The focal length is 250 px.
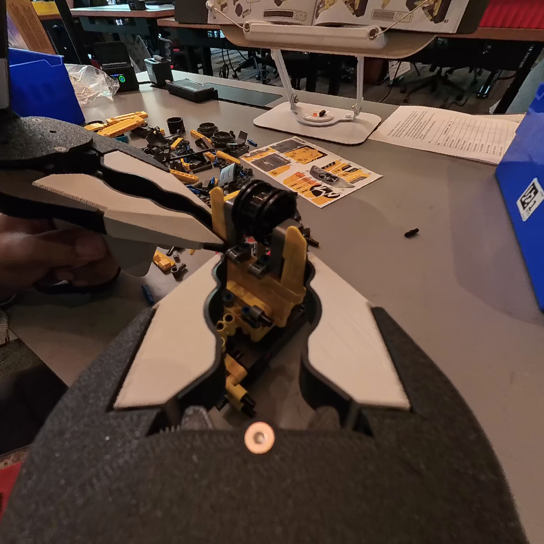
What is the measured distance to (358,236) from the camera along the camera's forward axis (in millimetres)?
284

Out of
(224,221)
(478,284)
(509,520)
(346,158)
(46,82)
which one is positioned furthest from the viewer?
(46,82)

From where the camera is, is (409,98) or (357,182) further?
(409,98)

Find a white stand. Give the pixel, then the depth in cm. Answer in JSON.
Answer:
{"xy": [316, 120], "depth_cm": 49.5}

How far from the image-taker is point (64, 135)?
6.39 inches

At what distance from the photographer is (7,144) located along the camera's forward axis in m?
0.139

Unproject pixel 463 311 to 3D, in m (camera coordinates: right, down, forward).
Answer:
(0.164, 0.035, 0.218)

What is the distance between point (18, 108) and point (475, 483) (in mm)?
684

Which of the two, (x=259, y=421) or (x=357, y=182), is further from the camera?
(x=357, y=182)

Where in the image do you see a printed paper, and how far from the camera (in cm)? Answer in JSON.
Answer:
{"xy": [445, 133], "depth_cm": 47.4}

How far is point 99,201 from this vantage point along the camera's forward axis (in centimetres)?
13.3

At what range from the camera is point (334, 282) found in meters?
0.108

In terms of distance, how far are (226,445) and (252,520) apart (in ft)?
0.041

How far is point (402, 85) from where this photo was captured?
3233 millimetres

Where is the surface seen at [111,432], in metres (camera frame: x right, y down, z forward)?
(-0.036, 0.036, 0.055)

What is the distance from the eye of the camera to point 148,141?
1.446 feet

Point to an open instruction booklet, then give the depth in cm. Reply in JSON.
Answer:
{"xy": [332, 1], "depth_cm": 33.6}

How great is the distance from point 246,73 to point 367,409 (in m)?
4.314

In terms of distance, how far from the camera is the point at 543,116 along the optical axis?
287 mm

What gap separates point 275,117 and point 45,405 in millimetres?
594
